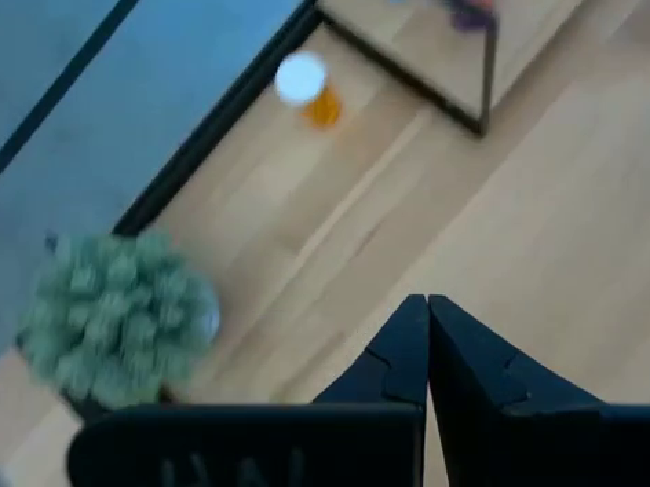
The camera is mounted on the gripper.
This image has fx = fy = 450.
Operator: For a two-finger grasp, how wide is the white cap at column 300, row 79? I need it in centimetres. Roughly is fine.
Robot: 4 centimetres.
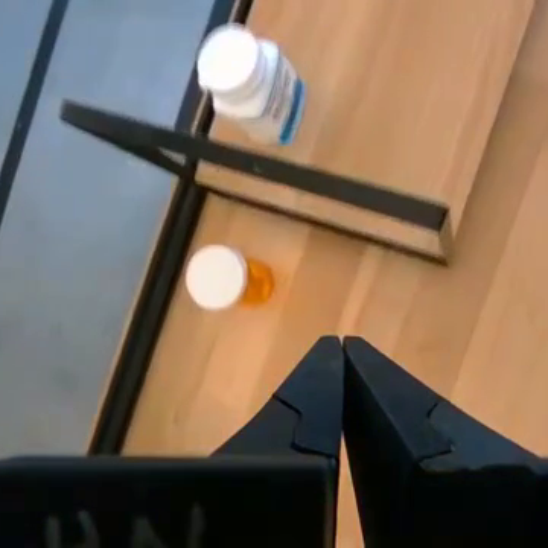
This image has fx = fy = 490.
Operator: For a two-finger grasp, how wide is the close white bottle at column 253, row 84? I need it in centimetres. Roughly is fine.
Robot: 5 centimetres.
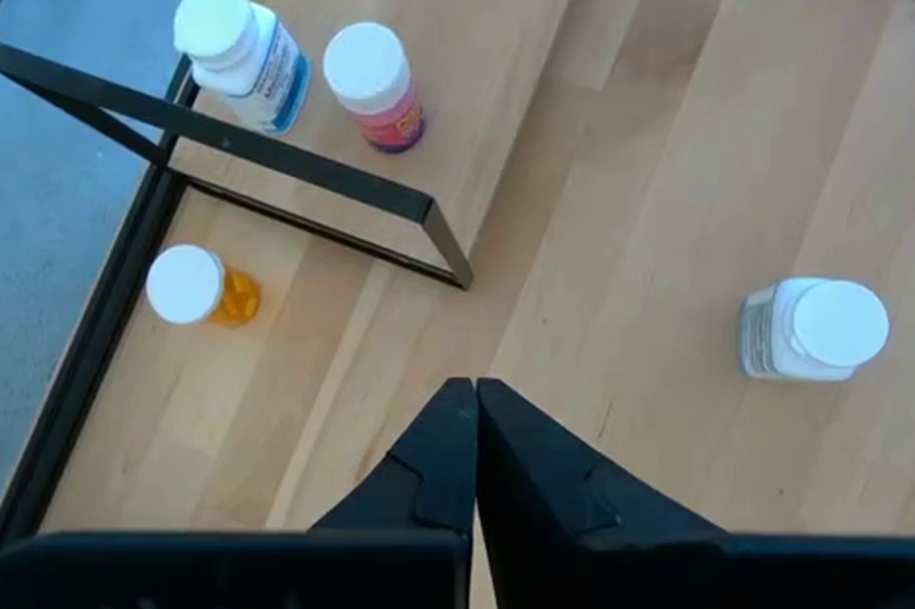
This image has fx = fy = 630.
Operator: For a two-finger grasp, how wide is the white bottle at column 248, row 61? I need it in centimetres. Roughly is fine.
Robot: 5 centimetres.
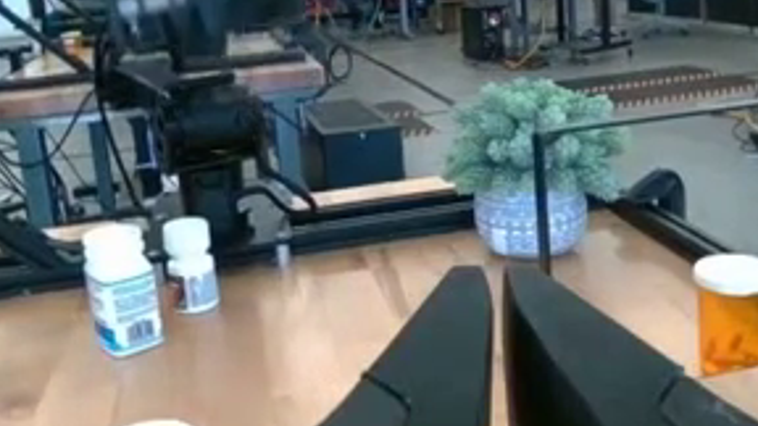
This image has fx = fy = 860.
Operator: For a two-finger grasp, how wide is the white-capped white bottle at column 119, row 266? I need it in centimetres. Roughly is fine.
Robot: 4 centimetres.
